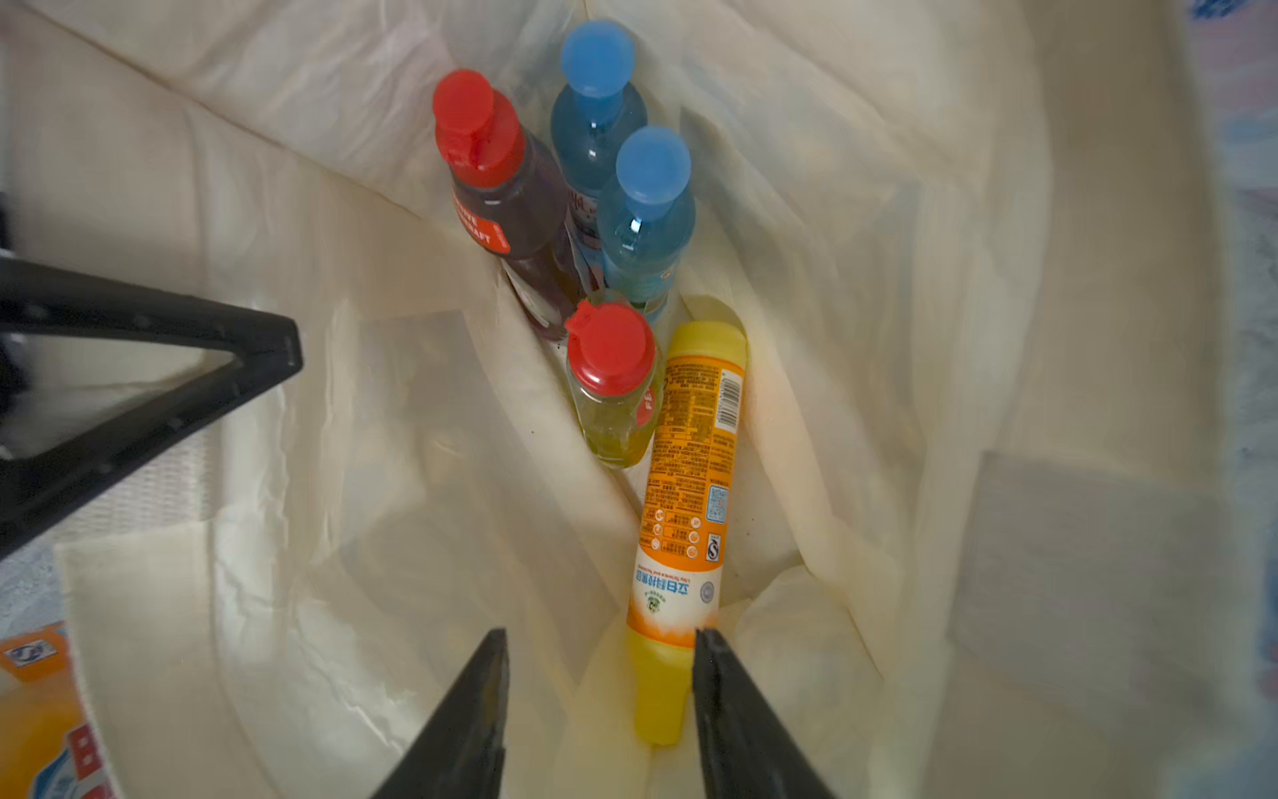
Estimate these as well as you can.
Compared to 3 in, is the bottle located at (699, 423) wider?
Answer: No
